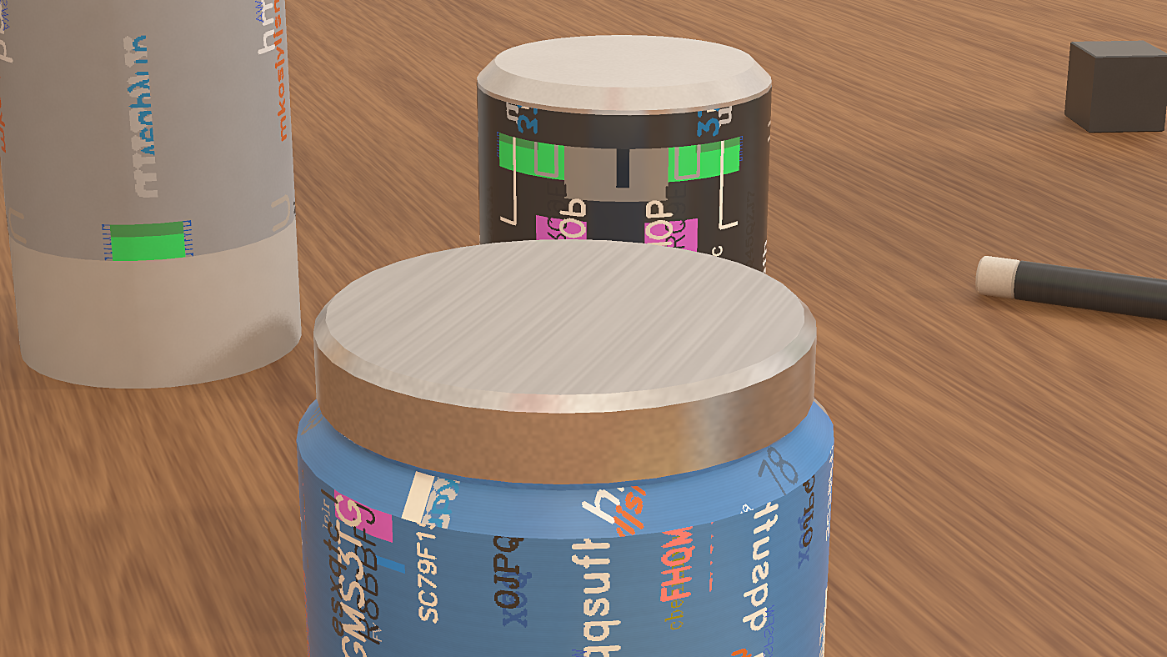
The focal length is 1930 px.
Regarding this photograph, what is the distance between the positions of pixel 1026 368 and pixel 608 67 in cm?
22.5

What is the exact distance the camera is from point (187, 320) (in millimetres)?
574

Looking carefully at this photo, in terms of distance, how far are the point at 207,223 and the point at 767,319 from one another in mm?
298

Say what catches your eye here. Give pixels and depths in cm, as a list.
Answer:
- jar [565,458]: 27.6 cm

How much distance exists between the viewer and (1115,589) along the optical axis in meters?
0.455

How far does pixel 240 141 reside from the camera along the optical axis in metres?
0.569

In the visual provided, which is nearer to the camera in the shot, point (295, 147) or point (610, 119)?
point (610, 119)

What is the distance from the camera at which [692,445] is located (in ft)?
0.921

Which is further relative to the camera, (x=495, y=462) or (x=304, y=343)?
(x=304, y=343)

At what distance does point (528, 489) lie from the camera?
28.0cm

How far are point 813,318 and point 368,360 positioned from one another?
0.239ft

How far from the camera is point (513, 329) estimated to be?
0.990 feet

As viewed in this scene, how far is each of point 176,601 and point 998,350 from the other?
0.282 m

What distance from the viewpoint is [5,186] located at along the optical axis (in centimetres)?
58.2

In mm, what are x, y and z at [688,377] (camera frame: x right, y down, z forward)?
(15, 7, 282)

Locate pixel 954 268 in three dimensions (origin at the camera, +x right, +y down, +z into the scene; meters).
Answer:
(0.132, -0.021, 0.690)

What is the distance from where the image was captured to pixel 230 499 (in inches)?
19.79

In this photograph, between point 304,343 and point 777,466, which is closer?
point 777,466
